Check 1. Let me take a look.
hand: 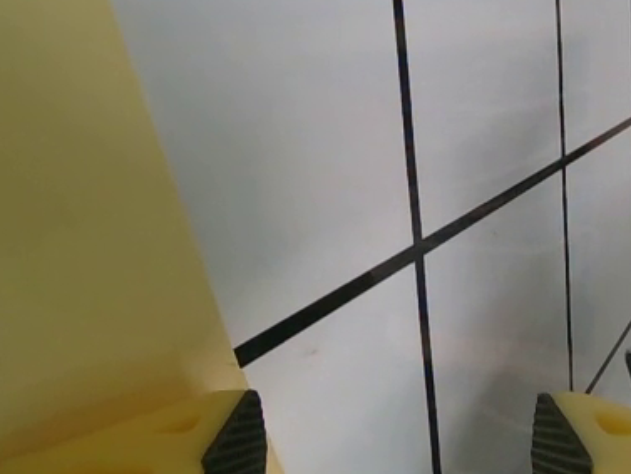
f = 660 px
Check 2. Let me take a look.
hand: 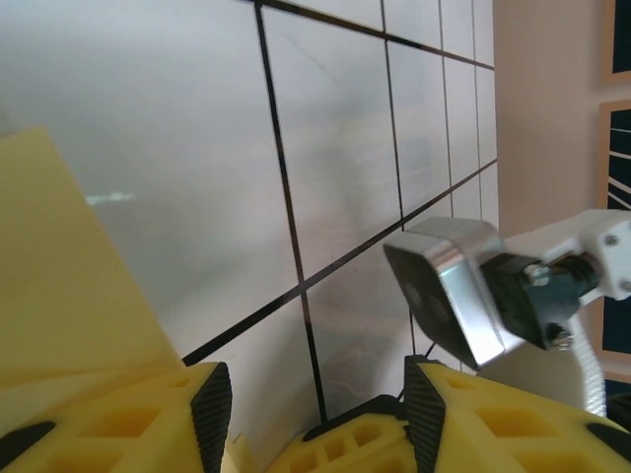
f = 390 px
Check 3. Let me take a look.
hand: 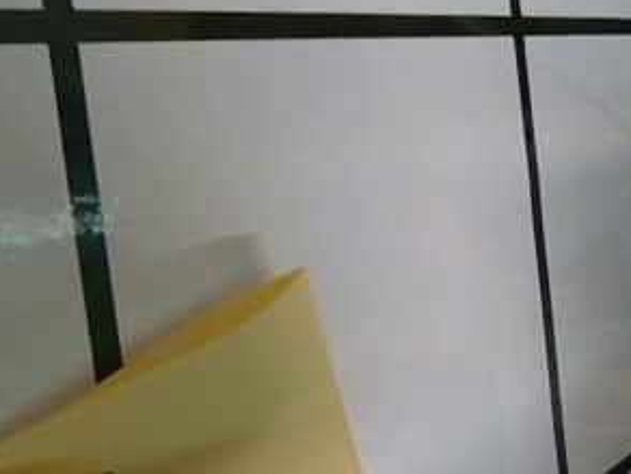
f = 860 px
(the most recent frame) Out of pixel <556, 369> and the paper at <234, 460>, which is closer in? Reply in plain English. Of the paper at <234, 460> and pixel <556, 369>, the one nearer the lens is the paper at <234, 460>.
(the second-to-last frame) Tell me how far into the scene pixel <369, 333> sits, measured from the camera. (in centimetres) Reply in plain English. From the lens, pixel <369, 333> is about 19.6 centimeters away.
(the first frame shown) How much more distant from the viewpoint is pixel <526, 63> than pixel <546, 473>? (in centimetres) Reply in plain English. Measured from the camera, pixel <526, 63> sits behind pixel <546, 473> by 10.4 centimeters.
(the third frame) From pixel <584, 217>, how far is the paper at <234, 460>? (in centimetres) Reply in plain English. The paper at <234, 460> lies at a distance from pixel <584, 217> of about 10.5 centimeters.
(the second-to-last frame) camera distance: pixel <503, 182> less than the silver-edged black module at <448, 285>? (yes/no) No.
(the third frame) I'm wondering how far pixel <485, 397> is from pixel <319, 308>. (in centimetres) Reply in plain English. distance from pixel <319, 308> to pixel <485, 397> is roughly 4.7 centimeters
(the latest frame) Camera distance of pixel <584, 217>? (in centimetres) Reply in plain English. The distance from the camera to pixel <584, 217> comes out to 18.6 centimeters.
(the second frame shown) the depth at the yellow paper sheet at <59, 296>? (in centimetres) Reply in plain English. The yellow paper sheet at <59, 296> sits 7.9 centimeters from the camera.
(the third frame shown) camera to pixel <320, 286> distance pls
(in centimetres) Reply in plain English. The picture puts pixel <320, 286> at a depth of 12.9 centimeters.
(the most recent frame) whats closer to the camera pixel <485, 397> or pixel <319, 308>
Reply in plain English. Comparing pixel <485, 397> and pixel <319, 308>, the smaller distance from the camera belongs to pixel <319, 308>.
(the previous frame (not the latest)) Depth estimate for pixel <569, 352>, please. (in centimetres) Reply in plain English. The camera is separated from pixel <569, 352> by 10.9 centimeters.
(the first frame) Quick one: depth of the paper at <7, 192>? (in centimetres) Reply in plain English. The distance from the camera to the paper at <7, 192> comes out to 7.7 centimeters.
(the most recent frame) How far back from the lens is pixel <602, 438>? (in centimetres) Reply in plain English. The distance from the camera to pixel <602, 438> is 19.0 centimeters.
